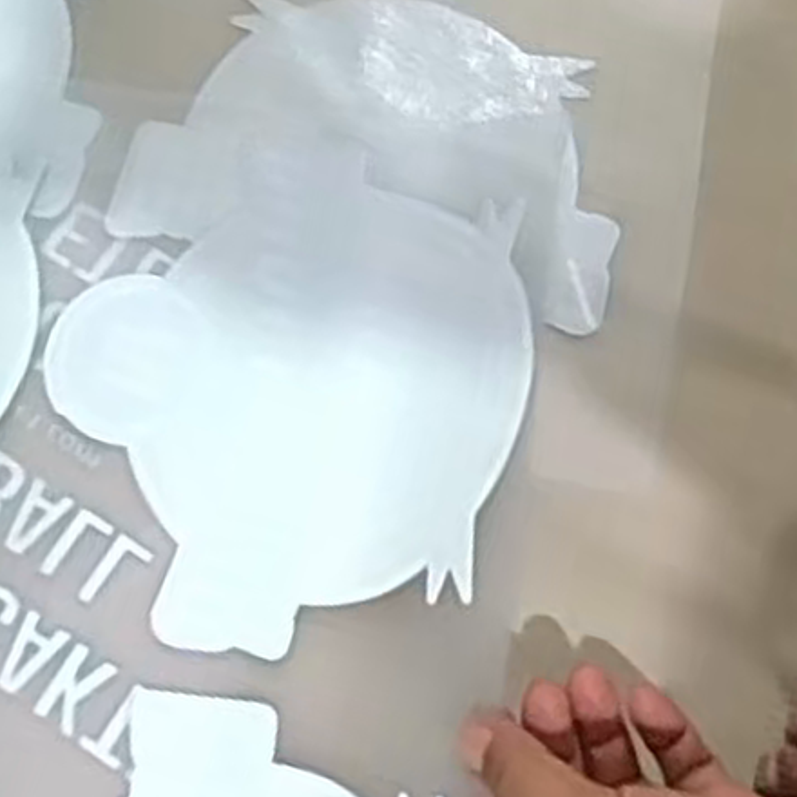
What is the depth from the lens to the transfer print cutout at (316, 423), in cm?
50.0
